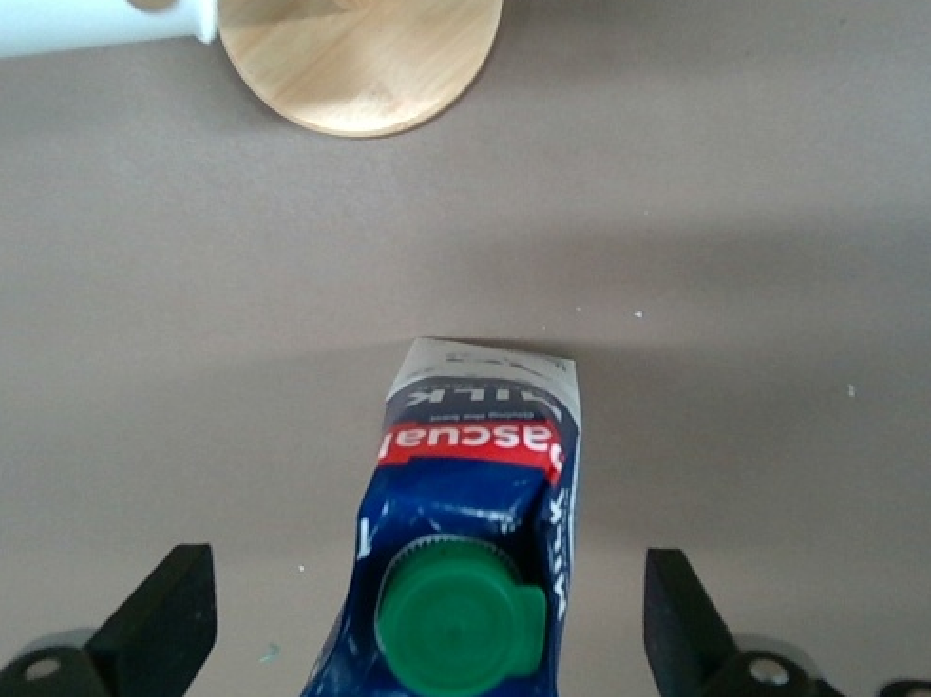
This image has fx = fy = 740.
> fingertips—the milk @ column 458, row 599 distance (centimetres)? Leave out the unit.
1.7
